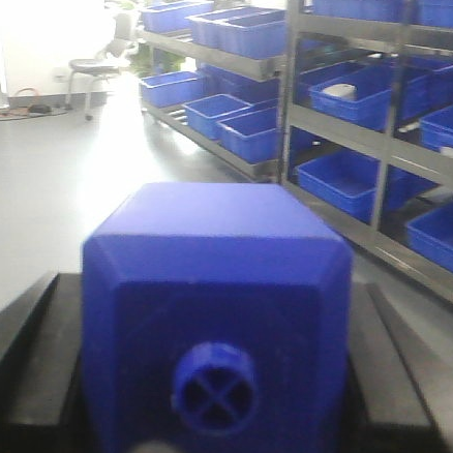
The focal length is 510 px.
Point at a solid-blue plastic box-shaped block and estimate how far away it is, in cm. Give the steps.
Location: (216, 281)
Endpoints: (83, 326), (346, 329)
Span in pixels = sqrt((346 - 83)^2 + (329 - 326)^2) = 263 px
Real span ≈ 4.1 cm
Depth = focal length * real span / span in pixels = 510 * 4.1 / 263 = 8.0 cm
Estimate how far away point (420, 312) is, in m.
1.776
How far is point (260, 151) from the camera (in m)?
2.569
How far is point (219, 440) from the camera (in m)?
0.077
